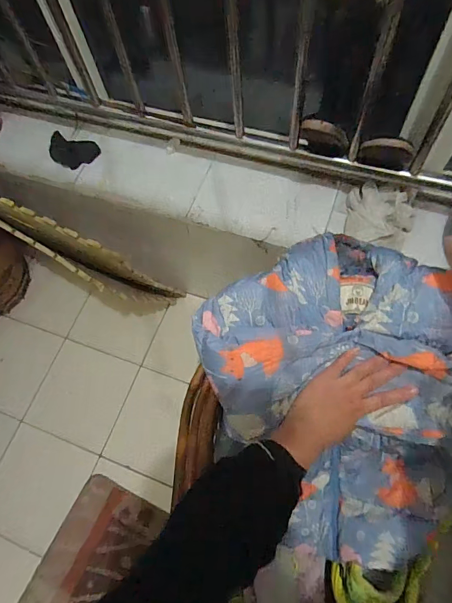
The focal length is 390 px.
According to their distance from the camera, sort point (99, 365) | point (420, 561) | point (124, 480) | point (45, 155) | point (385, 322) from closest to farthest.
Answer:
point (385, 322) → point (420, 561) → point (45, 155) → point (124, 480) → point (99, 365)

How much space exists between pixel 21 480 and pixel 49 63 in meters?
1.130

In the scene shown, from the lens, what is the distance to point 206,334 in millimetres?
481

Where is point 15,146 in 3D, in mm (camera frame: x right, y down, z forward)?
(-539, -396, 987)

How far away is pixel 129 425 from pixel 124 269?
571 millimetres

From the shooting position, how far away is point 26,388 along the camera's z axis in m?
1.247

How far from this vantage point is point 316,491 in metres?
0.664

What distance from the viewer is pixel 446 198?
0.855 meters

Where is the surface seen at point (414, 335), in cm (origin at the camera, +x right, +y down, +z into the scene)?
(22.5, 4.1, 46.1)

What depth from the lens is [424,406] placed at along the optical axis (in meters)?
0.465

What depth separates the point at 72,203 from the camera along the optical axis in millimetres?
1128

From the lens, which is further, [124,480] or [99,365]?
[99,365]

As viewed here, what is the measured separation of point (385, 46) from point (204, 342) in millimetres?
532

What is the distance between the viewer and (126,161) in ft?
3.314

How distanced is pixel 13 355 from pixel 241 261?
82.0cm

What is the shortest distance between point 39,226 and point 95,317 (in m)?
0.504

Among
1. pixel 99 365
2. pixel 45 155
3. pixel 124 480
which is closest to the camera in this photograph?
pixel 45 155

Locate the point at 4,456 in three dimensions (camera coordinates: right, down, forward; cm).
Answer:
(-66.9, 46.8, 116.5)

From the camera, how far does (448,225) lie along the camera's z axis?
83.3 cm

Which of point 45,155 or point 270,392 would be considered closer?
point 270,392

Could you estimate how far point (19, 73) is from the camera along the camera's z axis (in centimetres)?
91.1

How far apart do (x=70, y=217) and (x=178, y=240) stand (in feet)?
1.088

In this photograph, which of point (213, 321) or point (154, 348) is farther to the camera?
point (154, 348)
